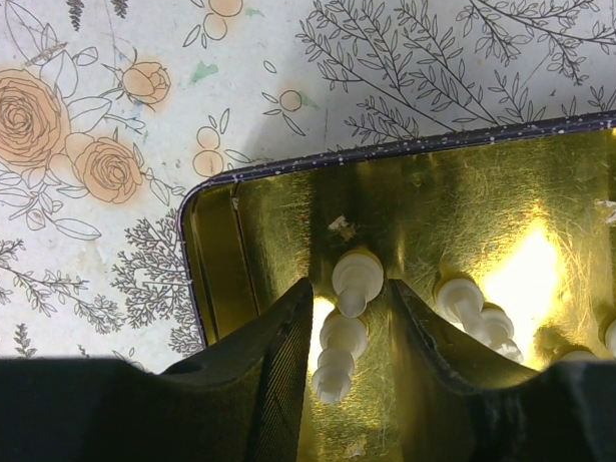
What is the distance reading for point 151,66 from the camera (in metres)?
0.17

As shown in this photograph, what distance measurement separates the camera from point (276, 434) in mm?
78

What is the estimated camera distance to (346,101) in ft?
0.54

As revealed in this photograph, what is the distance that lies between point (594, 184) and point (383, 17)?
0.329 feet

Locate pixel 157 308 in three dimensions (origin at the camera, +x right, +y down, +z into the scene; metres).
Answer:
(-0.066, 0.034, 0.198)

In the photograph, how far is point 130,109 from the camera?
0.592 ft

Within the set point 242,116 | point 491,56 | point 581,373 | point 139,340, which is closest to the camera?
point 581,373

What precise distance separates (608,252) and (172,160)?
0.579ft

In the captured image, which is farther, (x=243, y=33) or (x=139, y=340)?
(x=139, y=340)

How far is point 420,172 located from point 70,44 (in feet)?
0.48

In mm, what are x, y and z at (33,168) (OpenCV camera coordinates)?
(-114, -26, 193)

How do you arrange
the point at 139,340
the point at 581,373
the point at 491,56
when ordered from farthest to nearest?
1. the point at 139,340
2. the point at 491,56
3. the point at 581,373

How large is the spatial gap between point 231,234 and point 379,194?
0.06 meters

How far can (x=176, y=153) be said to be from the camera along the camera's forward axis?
0.18 metres

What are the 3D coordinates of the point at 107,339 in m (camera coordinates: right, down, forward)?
(-0.090, 0.049, 0.205)

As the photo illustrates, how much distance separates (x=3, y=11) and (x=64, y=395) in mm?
202

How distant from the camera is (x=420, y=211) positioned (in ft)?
0.54

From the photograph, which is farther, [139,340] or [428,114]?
[139,340]

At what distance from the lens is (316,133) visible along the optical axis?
0.17 metres

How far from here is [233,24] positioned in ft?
0.55

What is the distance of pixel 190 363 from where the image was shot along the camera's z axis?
0.08 m

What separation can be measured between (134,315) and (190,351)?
2.9 centimetres

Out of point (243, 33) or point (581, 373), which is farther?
point (243, 33)
